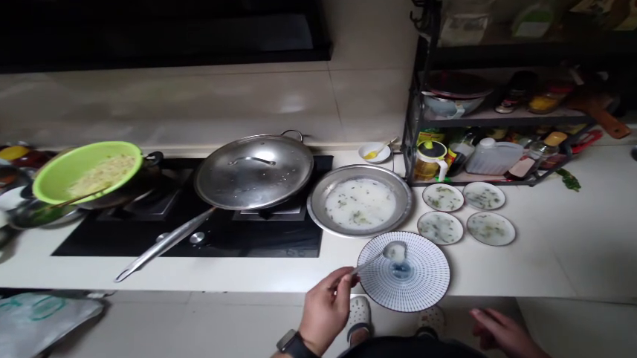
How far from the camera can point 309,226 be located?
2.377 ft

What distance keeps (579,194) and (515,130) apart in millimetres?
338

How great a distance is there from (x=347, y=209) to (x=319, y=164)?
262 millimetres

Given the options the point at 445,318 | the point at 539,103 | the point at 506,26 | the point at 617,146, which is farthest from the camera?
the point at 445,318

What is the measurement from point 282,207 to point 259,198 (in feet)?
0.607

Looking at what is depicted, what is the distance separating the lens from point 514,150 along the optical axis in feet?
1.768

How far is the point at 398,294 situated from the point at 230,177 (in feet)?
1.810

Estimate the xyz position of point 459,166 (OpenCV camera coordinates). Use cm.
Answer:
(42.8, -5.0, 63.0)

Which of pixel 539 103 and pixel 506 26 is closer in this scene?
pixel 506 26

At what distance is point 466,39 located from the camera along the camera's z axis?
1.088ft

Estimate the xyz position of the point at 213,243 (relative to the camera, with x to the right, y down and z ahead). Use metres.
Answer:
(-0.330, 0.275, 0.855)

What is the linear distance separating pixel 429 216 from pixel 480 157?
0.903 ft

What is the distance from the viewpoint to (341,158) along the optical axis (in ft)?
2.726

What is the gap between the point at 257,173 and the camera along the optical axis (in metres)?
0.647

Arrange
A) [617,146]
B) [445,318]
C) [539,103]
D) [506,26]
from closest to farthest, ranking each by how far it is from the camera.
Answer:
[506,26], [539,103], [617,146], [445,318]

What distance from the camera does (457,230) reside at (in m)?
0.562

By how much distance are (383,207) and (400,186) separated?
3.96 inches

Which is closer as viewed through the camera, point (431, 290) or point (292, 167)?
point (431, 290)

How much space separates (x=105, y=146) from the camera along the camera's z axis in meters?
0.877

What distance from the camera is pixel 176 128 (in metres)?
1.125

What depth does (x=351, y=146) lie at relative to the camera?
0.826 metres

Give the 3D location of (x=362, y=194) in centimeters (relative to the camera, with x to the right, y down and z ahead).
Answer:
(14.3, 6.4, 72.2)
